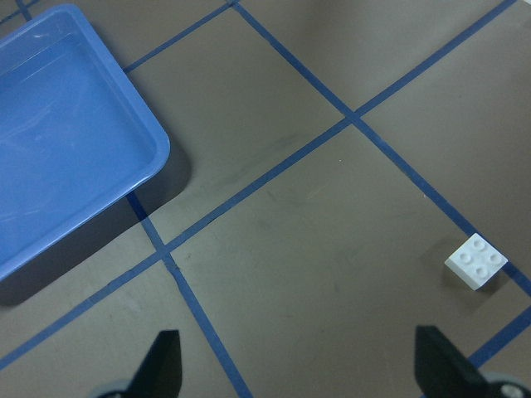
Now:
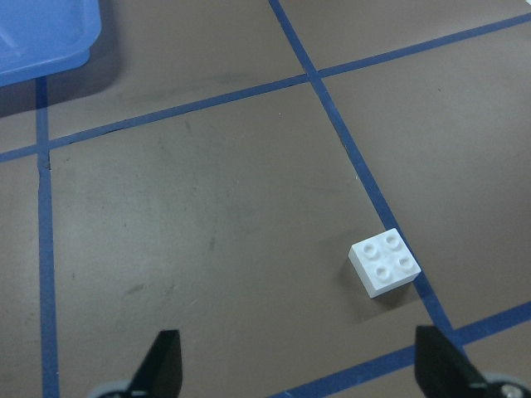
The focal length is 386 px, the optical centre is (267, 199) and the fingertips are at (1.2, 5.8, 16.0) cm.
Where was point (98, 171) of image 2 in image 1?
[217, 257]
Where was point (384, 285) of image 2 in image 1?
[485, 281]
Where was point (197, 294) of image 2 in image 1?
[344, 330]
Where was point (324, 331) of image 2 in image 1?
[451, 327]
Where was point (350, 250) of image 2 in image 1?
[447, 260]
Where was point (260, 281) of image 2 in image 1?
[387, 305]
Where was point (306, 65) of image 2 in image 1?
[343, 110]
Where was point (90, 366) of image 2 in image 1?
out of view
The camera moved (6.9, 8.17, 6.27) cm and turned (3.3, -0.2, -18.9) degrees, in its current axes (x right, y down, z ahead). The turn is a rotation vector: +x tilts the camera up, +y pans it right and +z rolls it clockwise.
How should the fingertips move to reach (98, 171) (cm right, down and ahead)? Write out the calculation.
Same point in image 1: (217, 257)
Lens distortion: small
With the camera's turn undone = (217, 257) rotated by (-3.3, 0.2, 18.9) degrees = (198, 260)
Shift in x = 198 - 98 = 100 px
Pixels from centre = 198 - 267 = -69 px
Depth = (focal length * move right - pixels from centre * move ahead) / shift = (386 * 6.9 - (-69) * 6.27) / 100 = (2663.4 - (-432.63)) / 100 = 3096.03 / 100 = 31.0 cm
Right of the camera = (x - centre x) * depth / focal length = (98 - 267) * 31.0 / 386 = -13.6 cm
Down from the camera = (y - centre y) * depth / focal length = (171 - 199) * 31.0 / 386 = -2.2 cm
From the fingertips = (right, down, depth) - fingertips = (-13.6, -2.2, 31.0) - (1.2, 5.8, 16.0) = (-14.8, -8.0, 15.0) cm
Is that point where the fingertips would close? no
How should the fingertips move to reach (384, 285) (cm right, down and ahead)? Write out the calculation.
Same point in image 1: (485, 281)
Lens distortion: small
With the camera's turn undone = (485, 281) rotated by (-3.3, 0.2, 18.9) degrees = (448, 373)
Shift in y = 373 - 285 = 88 px
Pixels from centre = 373 - 199 = 174 px
Depth = (focal length * move down - pixels from centre * move ahead) / shift = (386 * 8.17 - 174 * 6.27) / 88 = (3153.62 - 1090.98) / 88 = 2062.64 / 88 = 23.4 cm
Right of the camera = (x - centre x) * depth / focal length = (384 - 267) * 23.4 / 386 = 7.1 cm
Down from the camera = (y - centre y) * depth / focal length = (285 - 199) * 23.4 / 386 = 5.2 cm
From the fingertips = (right, down, depth) - fingertips = (7.1, 5.2, 23.4) - (1.2, 5.8, 16.0) = (5.9, -0.6, 7.4) cm
Is that point where the fingertips would close? no
